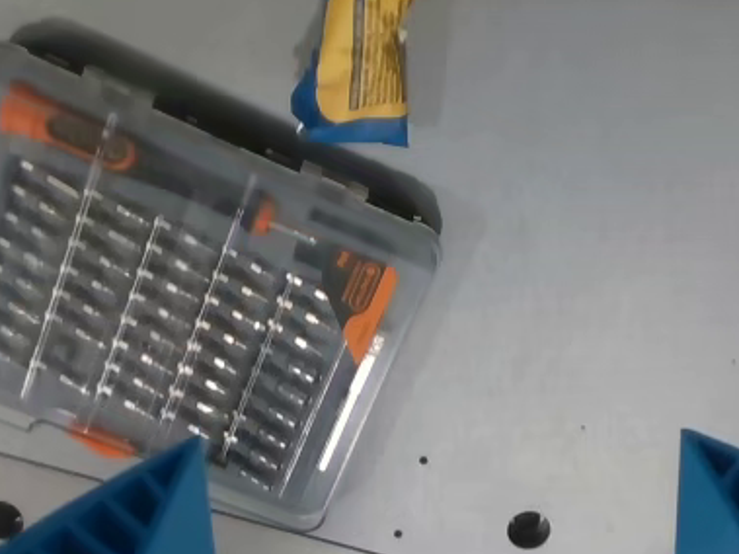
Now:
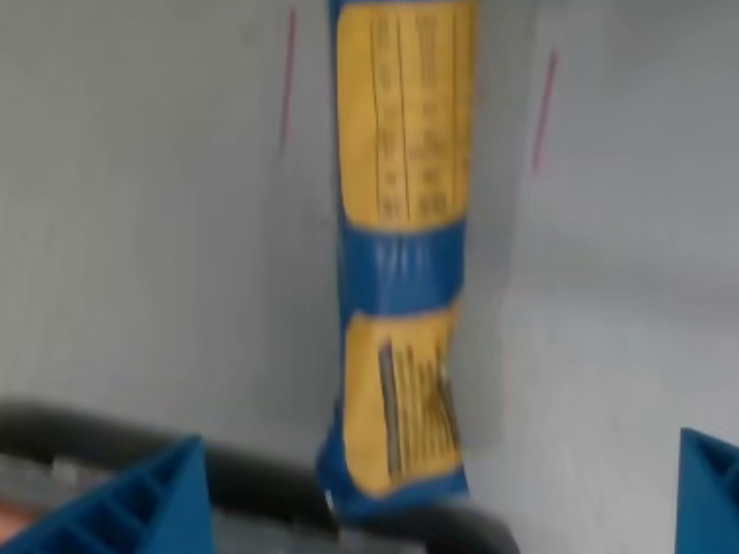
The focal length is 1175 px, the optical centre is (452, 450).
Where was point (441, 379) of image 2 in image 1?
[399, 39]
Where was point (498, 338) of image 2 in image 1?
[447, 26]
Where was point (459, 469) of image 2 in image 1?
[403, 121]
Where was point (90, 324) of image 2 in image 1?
out of view
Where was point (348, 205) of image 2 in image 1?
out of view
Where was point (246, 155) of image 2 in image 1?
out of view
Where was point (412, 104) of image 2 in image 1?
out of view
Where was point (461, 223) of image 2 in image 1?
out of view
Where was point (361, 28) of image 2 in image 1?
out of view
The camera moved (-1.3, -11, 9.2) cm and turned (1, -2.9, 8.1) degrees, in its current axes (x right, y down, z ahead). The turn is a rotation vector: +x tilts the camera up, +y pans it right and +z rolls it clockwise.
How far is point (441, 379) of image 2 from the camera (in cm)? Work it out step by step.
Same point in image 1: (399, 39)
Lens distortion: small
Corrected for the turn = (399, 39) rotated by (-1, 2.9, -8.1) degrees = (403, 70)
Disparity in y = 70 - 379 = -309 px
Pixels from centre = 70 - 450 = -380 px
Depth = (focal length * move down - pixels from centre * move ahead) / disparity = (1175 * (-11) - (-380) * 9.2) / (-309) = (-12925 - (-3496)) / (-309) = -9429 / (-309) = 30.5 cm
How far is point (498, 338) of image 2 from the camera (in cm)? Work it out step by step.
Same point in image 1: (447, 26)
Lens distortion: small
Corrected for the turn = (447, 26) rotated by (-1, 2.9, -8.1) degrees = (448, 50)
Disparity in y = 50 - 338 = -288 px
Pixels from centre = 50 - 450 = -400 px
Depth = (focal length * move down - pixels from centre * move ahead) / disparity = (1175 * (-11) - (-400) * 9.2) / (-288) = (-12925 - (-3680)) / (-288) = -9245 / (-288) = 32.1 cm
